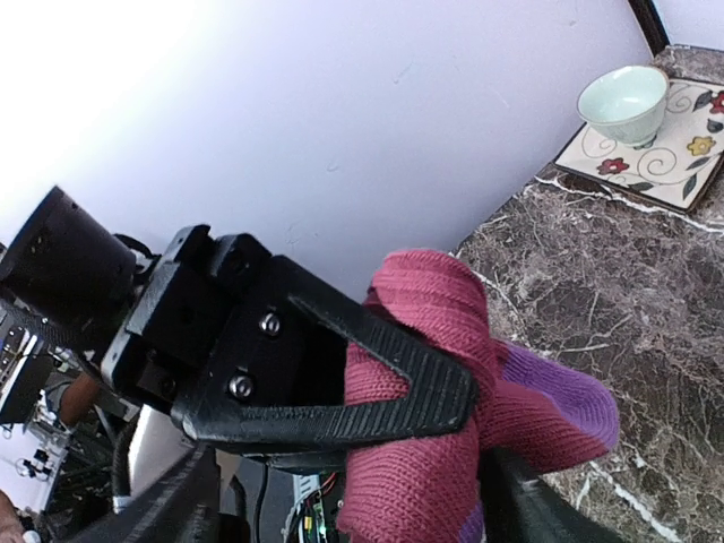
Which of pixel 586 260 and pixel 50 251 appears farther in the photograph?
pixel 586 260

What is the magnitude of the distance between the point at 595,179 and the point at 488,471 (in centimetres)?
40.4

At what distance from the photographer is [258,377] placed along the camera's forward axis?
11.1 cm

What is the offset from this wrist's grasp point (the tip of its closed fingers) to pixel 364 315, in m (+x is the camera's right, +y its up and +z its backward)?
(0.003, 0.040, -0.016)

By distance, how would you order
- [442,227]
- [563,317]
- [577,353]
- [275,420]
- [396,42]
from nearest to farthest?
[275,420] < [577,353] < [563,317] < [396,42] < [442,227]

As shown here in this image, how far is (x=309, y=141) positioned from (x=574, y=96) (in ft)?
1.329

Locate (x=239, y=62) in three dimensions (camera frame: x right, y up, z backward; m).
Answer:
(-0.137, 0.256, -0.413)

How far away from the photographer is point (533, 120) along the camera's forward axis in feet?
1.622

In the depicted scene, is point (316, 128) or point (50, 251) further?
point (316, 128)

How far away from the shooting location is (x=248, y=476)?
51.7 centimetres

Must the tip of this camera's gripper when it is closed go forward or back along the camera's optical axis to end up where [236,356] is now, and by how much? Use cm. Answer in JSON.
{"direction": "forward", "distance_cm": 1.9}

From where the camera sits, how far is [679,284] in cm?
25.1

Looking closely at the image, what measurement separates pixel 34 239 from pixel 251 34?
39.0 centimetres

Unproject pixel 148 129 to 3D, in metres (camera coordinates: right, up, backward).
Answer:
(-0.261, 0.184, -0.431)

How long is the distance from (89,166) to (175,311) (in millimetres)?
471

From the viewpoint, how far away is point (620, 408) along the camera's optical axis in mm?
238

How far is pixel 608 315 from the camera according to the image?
11.58 inches

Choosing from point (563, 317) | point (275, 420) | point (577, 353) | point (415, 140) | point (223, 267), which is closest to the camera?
point (275, 420)

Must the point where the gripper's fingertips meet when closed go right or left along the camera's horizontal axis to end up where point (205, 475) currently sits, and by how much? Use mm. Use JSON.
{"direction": "left", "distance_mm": 33}

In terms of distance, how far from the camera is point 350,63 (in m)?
0.434

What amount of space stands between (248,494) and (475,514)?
52.7 centimetres

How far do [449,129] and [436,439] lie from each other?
1.583 ft

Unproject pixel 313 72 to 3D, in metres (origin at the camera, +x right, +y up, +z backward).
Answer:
(-0.046, 0.245, -0.434)

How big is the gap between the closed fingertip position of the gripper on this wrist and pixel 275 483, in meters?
0.452

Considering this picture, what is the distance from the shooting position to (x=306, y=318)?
0.124m

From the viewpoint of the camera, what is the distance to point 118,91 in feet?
1.301

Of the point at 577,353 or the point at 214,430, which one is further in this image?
the point at 577,353
